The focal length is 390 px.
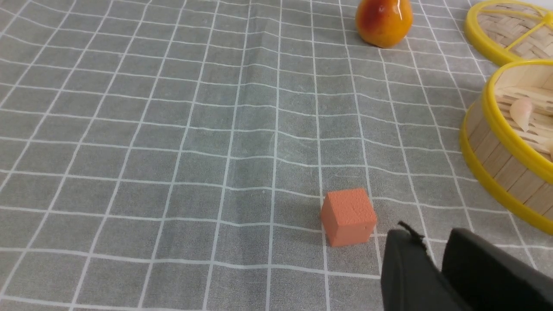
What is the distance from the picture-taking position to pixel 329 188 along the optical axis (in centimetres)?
38.7

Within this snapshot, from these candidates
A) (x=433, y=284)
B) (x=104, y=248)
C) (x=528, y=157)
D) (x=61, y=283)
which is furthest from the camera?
(x=528, y=157)

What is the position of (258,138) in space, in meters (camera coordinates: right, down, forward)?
(-0.022, -0.024, 0.416)

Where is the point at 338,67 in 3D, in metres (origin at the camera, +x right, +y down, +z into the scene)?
(0.080, -0.125, 0.521)

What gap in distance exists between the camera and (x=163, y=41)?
520 mm

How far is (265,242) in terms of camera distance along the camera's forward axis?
33.8cm

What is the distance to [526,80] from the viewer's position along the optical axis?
484 millimetres

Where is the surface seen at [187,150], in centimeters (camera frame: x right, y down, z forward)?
(-9.2, -1.0, 39.6)

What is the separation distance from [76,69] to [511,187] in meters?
0.492

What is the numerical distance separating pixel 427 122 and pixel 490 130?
0.274 feet

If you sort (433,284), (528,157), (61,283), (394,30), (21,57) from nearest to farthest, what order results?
(433,284) → (61,283) → (528,157) → (21,57) → (394,30)

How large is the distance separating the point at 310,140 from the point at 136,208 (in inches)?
7.58

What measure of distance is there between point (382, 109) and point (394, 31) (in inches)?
5.28

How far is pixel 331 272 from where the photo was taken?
32.8 cm

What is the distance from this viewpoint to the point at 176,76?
47.5cm

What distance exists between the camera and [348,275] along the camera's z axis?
0.327 m

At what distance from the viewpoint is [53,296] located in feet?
0.951

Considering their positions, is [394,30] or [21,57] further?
[394,30]

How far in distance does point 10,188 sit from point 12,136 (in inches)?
2.64

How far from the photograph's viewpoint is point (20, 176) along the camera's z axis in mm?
356

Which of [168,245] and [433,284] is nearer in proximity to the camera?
[433,284]

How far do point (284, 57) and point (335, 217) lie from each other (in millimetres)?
274
